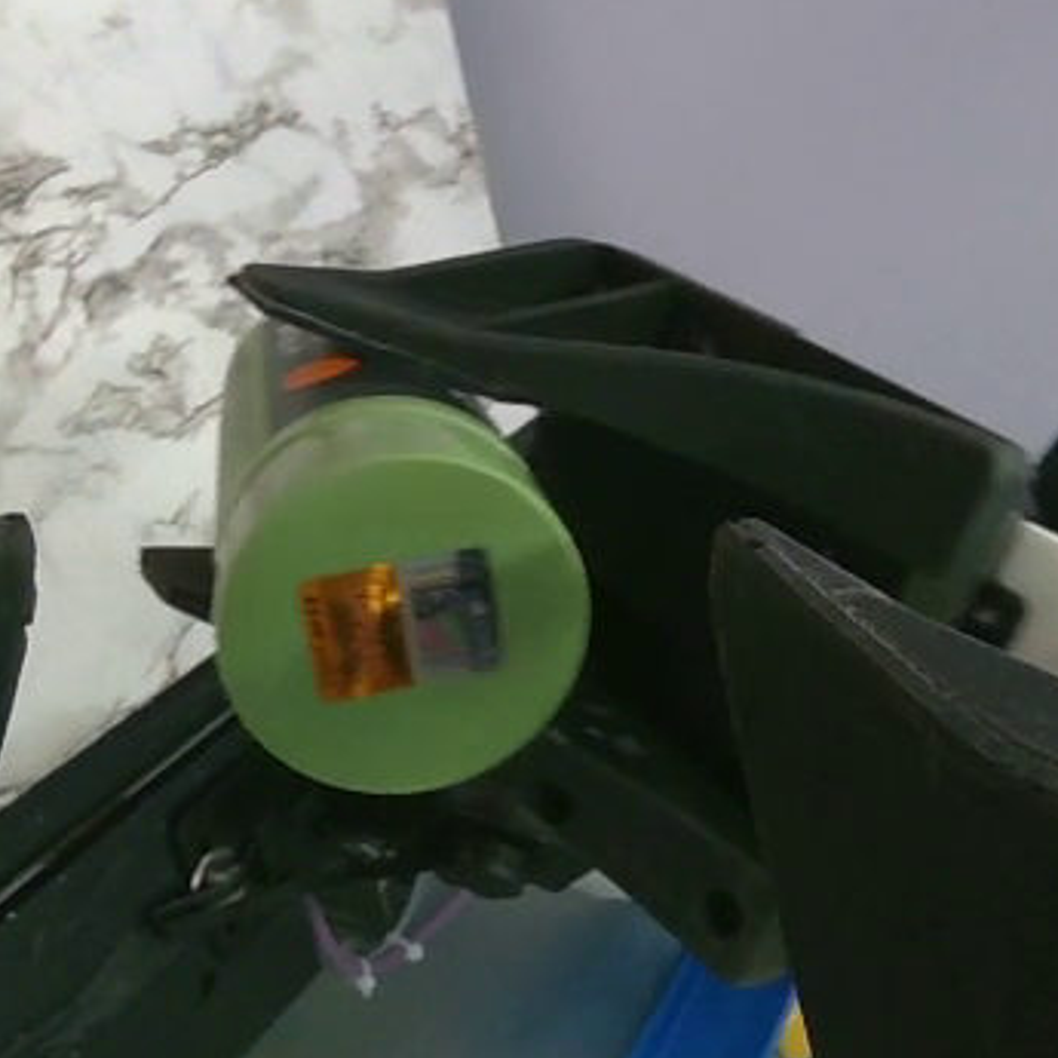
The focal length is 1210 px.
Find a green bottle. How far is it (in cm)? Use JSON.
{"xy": [400, 584], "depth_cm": 15.6}
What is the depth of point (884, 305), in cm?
65.2
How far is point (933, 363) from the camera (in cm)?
64.9
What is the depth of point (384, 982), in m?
0.581
